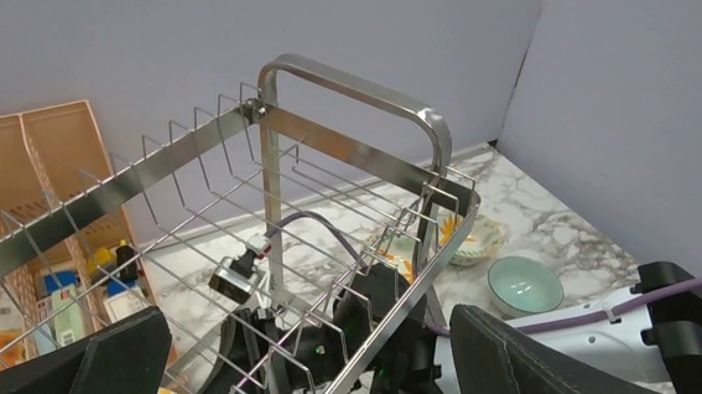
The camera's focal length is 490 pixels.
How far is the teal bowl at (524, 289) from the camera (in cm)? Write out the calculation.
True span ≈ 10.8 cm
Edges: (489, 286), (561, 286)
Apparent span = 561 − 489 = 72 px
Depth = focal length × true span / apparent span = 490 × 10.8 / 72 = 73.5 cm
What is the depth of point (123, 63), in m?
0.644
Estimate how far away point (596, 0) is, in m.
0.834
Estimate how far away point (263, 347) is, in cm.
42.6
